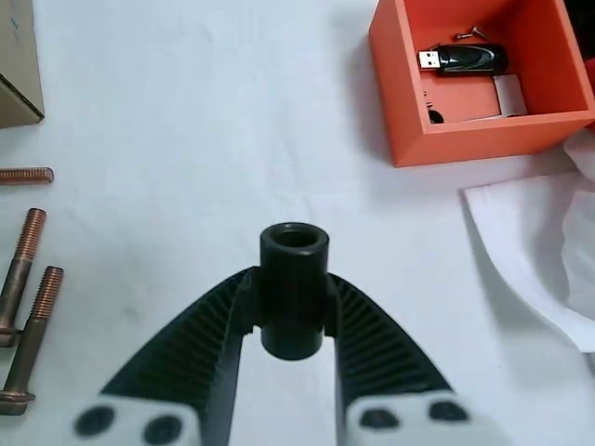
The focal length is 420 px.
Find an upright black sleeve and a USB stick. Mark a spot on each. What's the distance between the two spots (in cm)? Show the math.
Upright black sleeve: pixel (295, 252), depth ≈ 11.9 cm
USB stick: pixel (463, 59), depth ≈ 27.1 cm
Difference in the image plane ≈ 15.5 cm
Depth difference = 27.1 - 11.9 = 15.2 cm
Total distance = √(difference in the image plane² + depth difference²) = √(15.5² + 15.2²) = 21.7 cm
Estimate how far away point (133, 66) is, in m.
0.267
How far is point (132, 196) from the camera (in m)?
0.247
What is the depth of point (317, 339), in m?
0.134
